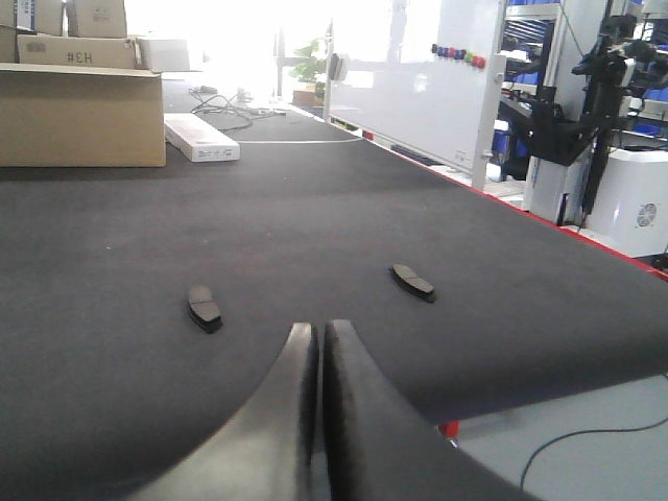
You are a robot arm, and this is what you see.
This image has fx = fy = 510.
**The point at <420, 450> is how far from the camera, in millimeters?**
69

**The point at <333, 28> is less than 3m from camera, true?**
yes

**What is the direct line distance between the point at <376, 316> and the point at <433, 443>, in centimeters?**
64.7

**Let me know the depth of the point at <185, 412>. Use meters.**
0.523

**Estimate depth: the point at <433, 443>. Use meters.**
0.072

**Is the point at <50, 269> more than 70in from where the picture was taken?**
no

